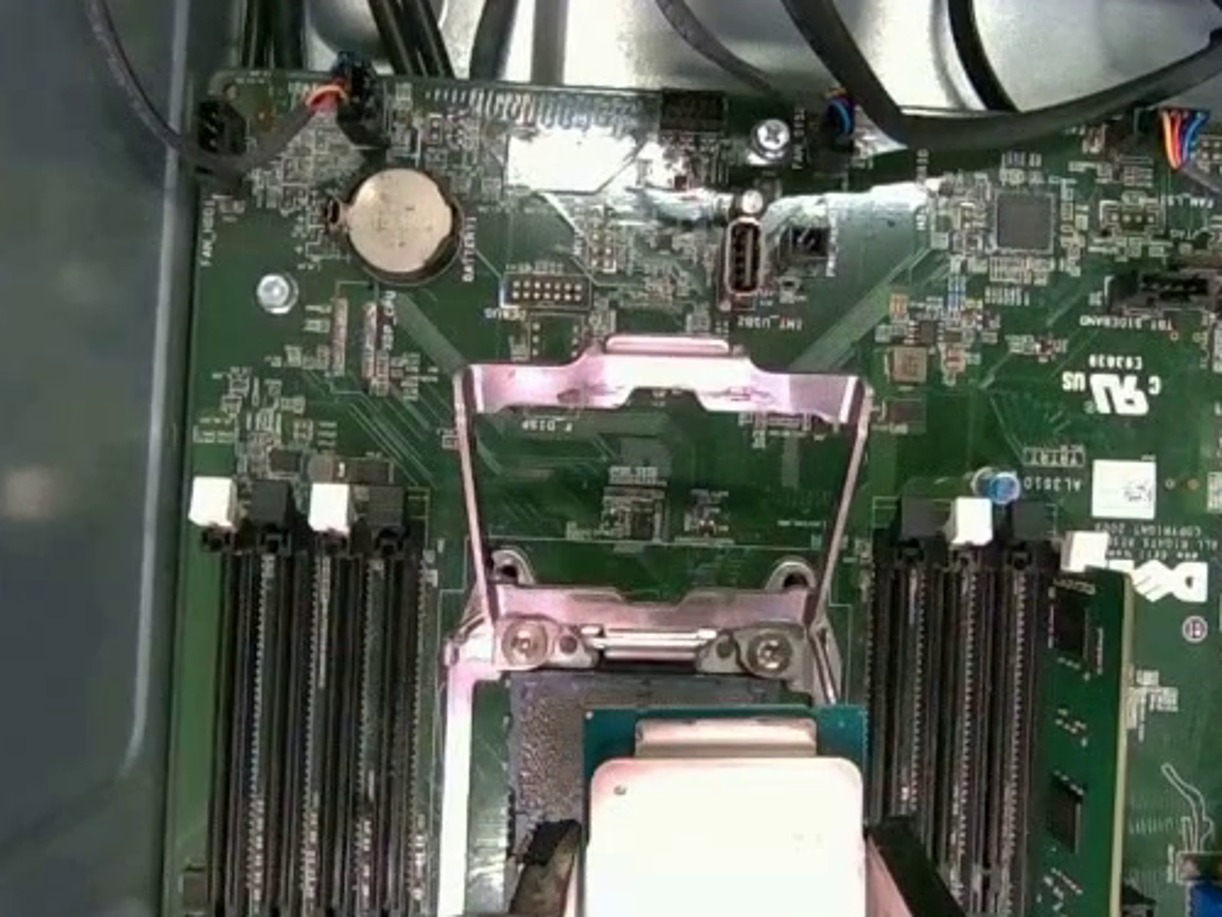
When a scanner sweeps this picture from top to bottom, does it reach the cpu later than the round silver coin battery at (399, 226)?
yes
An arm moving in from the image's right side grabs the first object it reaches horizontally. Which is it, the cpu or the round silver coin battery at (399, 226)?
the cpu
Scanning the photo from right to left, which object comes up first: the cpu or the round silver coin battery at (399, 226)?
the cpu
